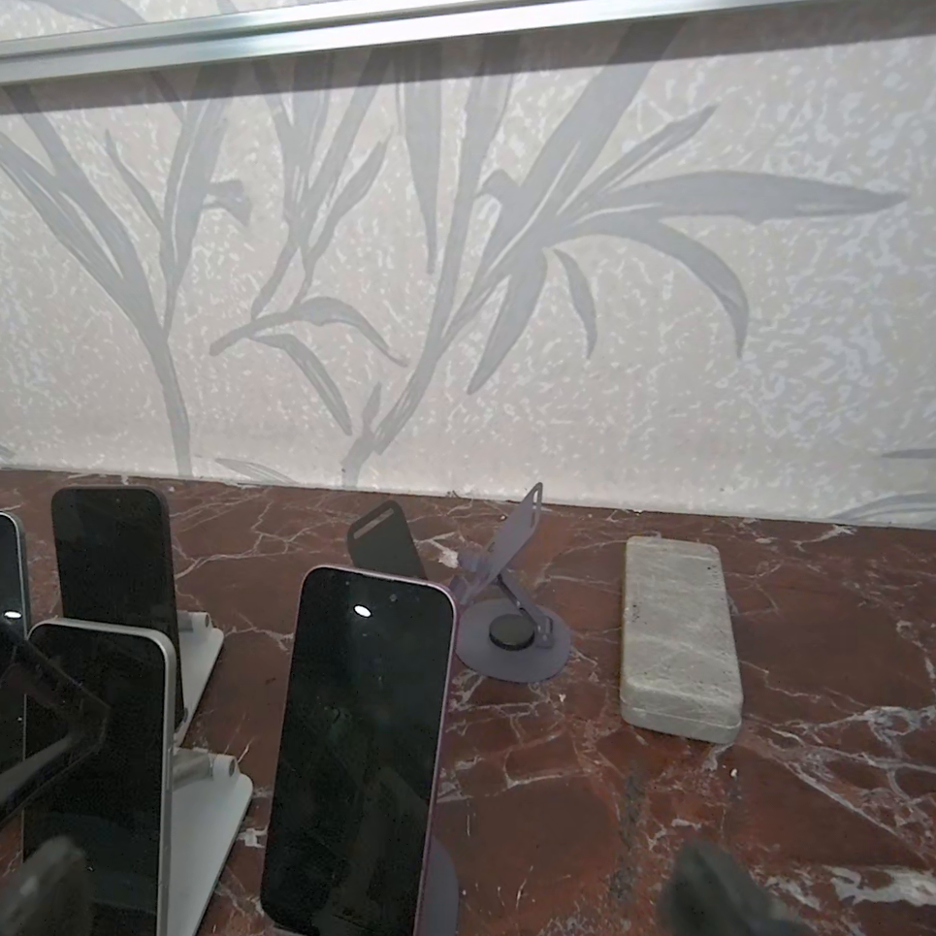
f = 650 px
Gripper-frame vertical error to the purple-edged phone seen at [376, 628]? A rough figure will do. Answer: down 82 mm
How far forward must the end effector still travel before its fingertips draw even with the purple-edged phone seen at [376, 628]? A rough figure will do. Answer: 163 mm
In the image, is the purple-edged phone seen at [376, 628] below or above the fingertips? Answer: above
